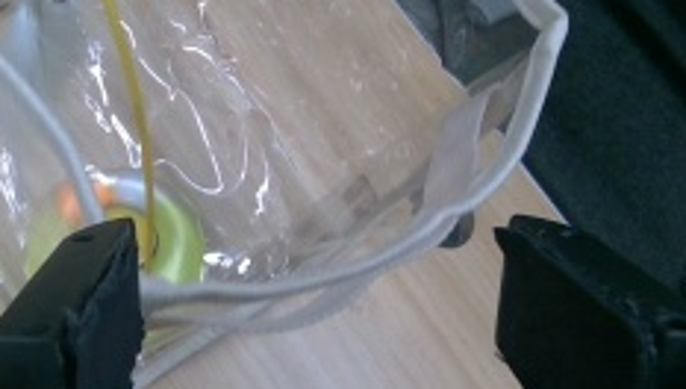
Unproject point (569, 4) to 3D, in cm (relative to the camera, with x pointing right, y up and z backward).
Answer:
(55.3, 46.9, -167.4)

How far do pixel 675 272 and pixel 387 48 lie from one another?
1.234 meters

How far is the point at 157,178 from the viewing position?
1.224 feet

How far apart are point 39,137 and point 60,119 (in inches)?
0.66

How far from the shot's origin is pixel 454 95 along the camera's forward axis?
49.5 centimetres

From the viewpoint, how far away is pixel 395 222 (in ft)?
1.408

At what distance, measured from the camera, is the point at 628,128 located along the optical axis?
1587 millimetres

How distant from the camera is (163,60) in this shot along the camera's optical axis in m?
0.402

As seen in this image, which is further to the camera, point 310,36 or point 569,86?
point 569,86

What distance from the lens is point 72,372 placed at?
6.7 centimetres

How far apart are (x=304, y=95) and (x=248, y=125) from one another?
0.049 meters

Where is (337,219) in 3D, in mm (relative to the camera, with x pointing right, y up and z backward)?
(-5, -16, -414)

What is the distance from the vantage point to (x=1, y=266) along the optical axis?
0.318 meters

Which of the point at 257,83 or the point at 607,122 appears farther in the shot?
the point at 607,122

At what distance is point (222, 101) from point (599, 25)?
1.509 m

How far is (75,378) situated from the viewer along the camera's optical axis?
0.067 m

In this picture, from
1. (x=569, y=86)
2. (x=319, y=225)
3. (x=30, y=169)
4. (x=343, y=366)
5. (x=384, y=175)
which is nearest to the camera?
(x=30, y=169)
